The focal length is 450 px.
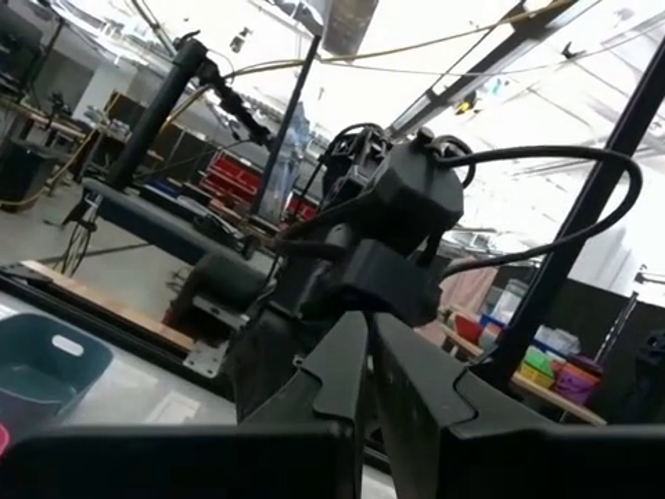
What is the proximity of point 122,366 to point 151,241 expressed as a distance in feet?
1.482

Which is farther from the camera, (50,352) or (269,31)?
(269,31)

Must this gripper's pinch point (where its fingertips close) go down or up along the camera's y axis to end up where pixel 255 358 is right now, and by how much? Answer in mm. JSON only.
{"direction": "down", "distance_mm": 42}

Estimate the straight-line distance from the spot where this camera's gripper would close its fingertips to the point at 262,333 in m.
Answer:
0.155

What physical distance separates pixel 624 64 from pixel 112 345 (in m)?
3.613

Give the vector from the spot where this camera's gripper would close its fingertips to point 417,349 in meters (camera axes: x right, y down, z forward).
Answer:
(0.006, -0.001, -0.026)

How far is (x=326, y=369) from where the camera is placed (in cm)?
7.4

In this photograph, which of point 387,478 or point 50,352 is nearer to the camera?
point 50,352

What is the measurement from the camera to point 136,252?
426.2 cm

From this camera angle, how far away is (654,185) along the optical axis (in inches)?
138.59

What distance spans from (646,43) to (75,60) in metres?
4.717

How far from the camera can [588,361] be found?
2348 mm

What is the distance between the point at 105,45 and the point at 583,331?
474.4 centimetres

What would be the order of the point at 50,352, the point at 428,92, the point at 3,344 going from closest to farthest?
the point at 3,344 < the point at 50,352 < the point at 428,92

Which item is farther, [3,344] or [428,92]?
[428,92]

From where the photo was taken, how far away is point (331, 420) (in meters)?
0.058

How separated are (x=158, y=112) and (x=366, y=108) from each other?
306.2 centimetres

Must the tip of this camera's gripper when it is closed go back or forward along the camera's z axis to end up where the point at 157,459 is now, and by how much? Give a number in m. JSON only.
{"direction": "back", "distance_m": 0.074}

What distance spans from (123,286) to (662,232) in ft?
13.567

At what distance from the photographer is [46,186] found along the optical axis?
4.101 meters

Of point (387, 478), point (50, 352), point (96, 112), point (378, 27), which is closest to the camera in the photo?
point (50, 352)

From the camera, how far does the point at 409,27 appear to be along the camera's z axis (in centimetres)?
356.3

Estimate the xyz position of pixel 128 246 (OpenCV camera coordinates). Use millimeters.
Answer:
(-1918, -32, 4184)

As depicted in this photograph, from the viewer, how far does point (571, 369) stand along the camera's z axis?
225.4 centimetres

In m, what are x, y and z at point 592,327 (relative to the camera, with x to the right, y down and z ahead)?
(1.633, 0.493, 2.811)

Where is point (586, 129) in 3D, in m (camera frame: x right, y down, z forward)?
(2.198, -1.037, 3.879)

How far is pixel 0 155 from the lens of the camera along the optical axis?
11.695 feet
